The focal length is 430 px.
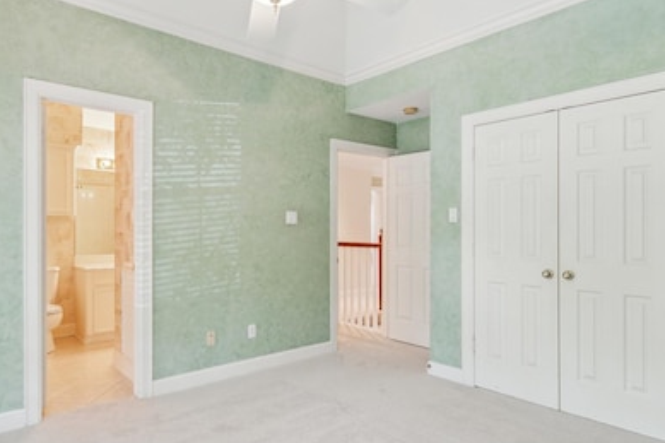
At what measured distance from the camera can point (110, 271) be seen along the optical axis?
4451mm

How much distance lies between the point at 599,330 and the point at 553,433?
0.73 meters

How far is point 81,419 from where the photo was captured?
2.68m

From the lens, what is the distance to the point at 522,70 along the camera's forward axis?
10.8 ft

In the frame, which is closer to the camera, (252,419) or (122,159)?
(252,419)

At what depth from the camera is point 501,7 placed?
11.0 ft

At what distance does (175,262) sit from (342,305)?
3.13 m

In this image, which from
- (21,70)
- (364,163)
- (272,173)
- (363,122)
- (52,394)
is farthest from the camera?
(364,163)

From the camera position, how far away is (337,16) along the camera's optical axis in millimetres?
4161

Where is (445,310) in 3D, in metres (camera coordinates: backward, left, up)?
(-3.76, -0.93, -0.76)

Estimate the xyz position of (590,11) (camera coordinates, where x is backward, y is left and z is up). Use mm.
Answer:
(-2991, -1659, 1369)

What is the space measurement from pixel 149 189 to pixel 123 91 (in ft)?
2.35

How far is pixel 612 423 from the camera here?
2897 millimetres

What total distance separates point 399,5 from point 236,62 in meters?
1.87

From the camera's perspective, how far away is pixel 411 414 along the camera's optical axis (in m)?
2.95

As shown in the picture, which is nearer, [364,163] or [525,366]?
[525,366]

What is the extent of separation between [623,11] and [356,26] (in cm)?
215

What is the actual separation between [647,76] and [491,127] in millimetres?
967

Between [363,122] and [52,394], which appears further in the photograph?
[363,122]

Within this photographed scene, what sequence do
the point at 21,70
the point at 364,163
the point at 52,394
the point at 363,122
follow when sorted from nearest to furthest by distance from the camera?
the point at 21,70, the point at 52,394, the point at 363,122, the point at 364,163

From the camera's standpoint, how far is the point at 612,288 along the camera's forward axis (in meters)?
2.92

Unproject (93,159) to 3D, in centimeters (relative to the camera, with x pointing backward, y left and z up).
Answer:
(-518, 303, 77)

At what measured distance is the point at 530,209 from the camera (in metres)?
3.28
